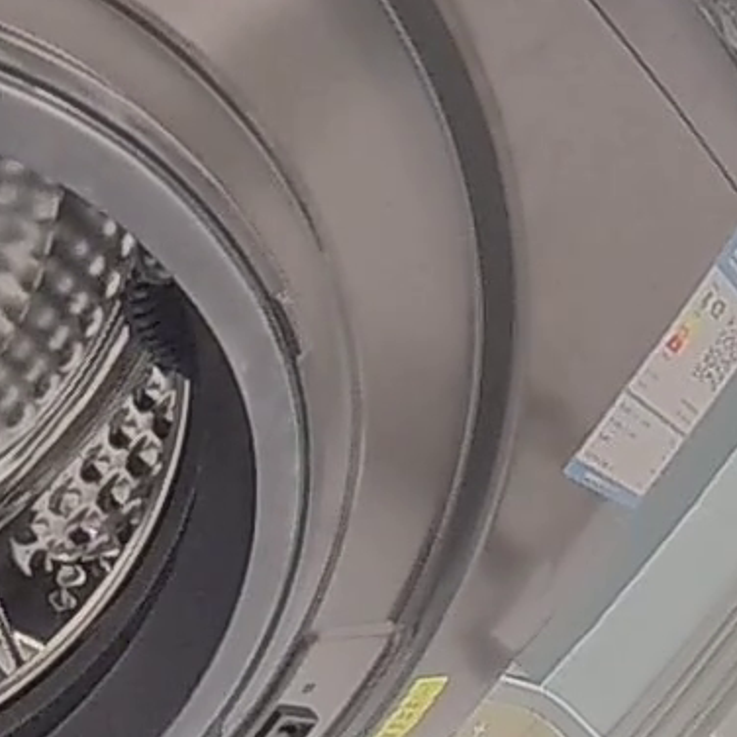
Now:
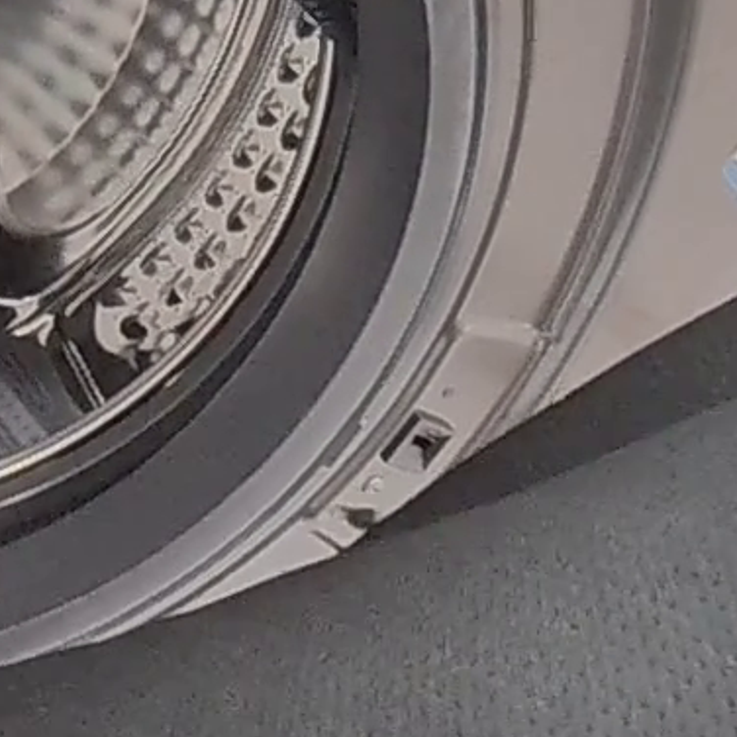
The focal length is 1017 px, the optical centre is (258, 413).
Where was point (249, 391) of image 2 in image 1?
[133, 676]
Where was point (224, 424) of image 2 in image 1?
[96, 722]
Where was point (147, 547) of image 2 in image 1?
out of view
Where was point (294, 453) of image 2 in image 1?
out of view
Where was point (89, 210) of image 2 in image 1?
out of view
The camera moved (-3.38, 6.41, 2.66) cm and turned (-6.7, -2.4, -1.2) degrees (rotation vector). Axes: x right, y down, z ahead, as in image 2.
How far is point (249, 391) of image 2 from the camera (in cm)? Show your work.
Same point in image 1: (133, 676)
Lens distortion: too large to triangulate
Depth by eye ≈ 33.7 cm
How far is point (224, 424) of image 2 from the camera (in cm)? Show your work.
Same point in image 1: (96, 722)
Lens distortion: too large to triangulate
Depth by eye ≈ 34.1 cm
